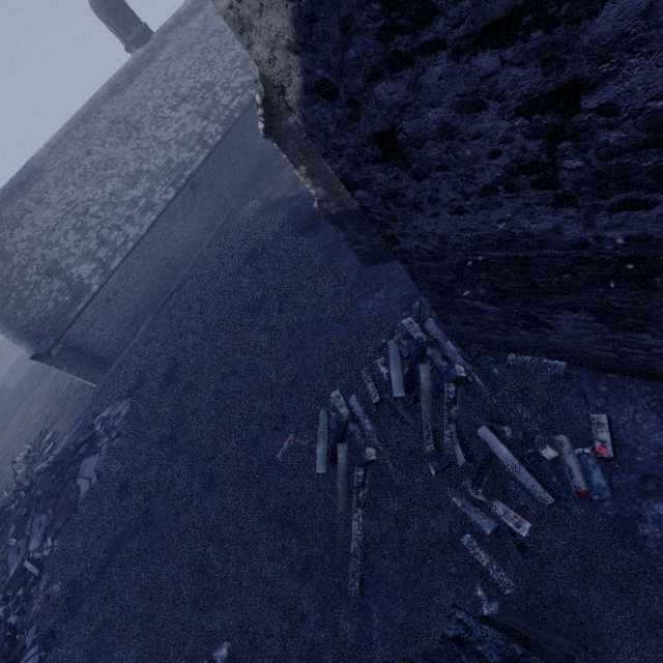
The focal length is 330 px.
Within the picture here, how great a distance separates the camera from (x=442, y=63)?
2.15 metres

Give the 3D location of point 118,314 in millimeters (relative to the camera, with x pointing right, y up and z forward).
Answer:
(-12171, 977, 18953)

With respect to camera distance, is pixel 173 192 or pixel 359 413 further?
pixel 173 192

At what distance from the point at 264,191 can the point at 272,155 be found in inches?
197

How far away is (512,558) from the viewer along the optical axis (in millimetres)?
3734

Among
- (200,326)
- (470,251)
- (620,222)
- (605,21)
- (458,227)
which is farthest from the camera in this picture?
(200,326)

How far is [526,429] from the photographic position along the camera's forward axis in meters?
4.47

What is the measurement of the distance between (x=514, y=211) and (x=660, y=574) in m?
3.71

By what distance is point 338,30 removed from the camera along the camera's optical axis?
2318 millimetres

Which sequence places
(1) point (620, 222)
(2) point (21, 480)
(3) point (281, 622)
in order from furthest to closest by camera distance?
(2) point (21, 480), (3) point (281, 622), (1) point (620, 222)

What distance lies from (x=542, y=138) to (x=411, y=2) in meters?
1.18

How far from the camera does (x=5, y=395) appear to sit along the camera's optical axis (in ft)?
120

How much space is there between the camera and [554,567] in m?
3.50

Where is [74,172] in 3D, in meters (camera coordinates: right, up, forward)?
(-15.47, 9.56, 19.92)

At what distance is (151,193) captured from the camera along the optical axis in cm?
1952

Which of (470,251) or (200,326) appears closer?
(470,251)

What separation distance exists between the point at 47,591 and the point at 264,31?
14.8 m

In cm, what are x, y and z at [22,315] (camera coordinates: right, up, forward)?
(-1643, 85, 1761)

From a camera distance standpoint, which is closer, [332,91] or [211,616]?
[332,91]

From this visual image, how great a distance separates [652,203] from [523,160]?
87 cm

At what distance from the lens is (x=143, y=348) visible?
16016mm

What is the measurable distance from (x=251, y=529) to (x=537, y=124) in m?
7.10

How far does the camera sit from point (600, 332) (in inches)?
146
